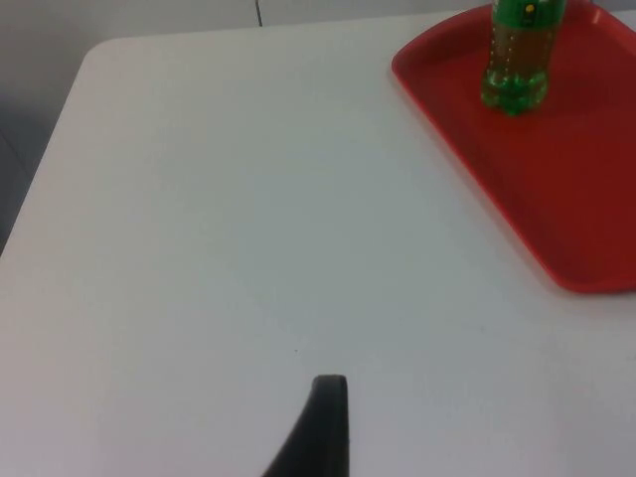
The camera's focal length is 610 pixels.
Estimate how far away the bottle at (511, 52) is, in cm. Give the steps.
True size ≈ 5.2 cm
Endpoints: (490, 50), (548, 58)
Size in the image = √((548 − 490)² + (58 − 50)²) = 59 px
Distance from the camera = focal length × true size / size in the image = 610 × 5.2 / 59 = 53.8 cm
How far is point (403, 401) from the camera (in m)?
0.42
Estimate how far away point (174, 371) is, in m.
0.45
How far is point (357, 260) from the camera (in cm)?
49.9
